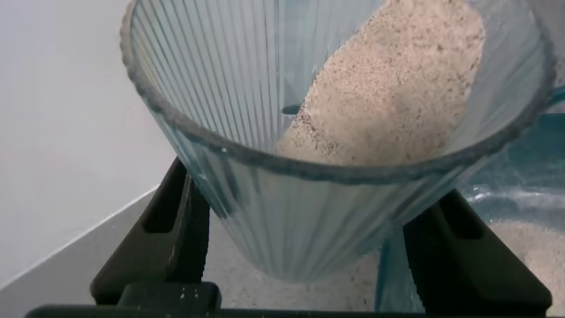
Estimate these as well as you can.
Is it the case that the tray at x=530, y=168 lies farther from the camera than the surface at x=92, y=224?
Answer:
no
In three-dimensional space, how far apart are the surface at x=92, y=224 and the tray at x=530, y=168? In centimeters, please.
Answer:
Roughly 68.2 cm.
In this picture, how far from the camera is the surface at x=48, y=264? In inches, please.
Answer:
It's roughly 24.8 in from the lens.
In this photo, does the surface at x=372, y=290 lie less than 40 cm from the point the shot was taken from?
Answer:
yes
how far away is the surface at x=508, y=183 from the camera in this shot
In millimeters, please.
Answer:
Estimated at 237 mm.
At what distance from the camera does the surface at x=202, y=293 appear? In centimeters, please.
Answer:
6.1 cm, roughly.
